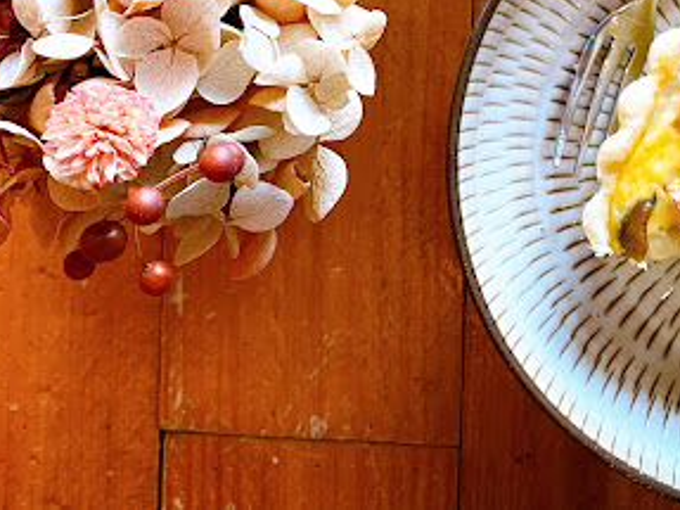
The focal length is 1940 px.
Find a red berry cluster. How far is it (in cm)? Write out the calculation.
Pixel: (148, 214)
Endpoints: (72, 278), (238, 145)
Size in the image = sqrt((238 - 72)**2 + (278 - 145)**2) = 213 px
Physical size ~ 5.7 cm
Distance = focal length * physical size / size in the image = 1940 * 5.7 / 213 = 51.9 cm
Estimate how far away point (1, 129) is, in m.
0.507
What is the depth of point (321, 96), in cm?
53.3
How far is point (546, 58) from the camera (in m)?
0.617
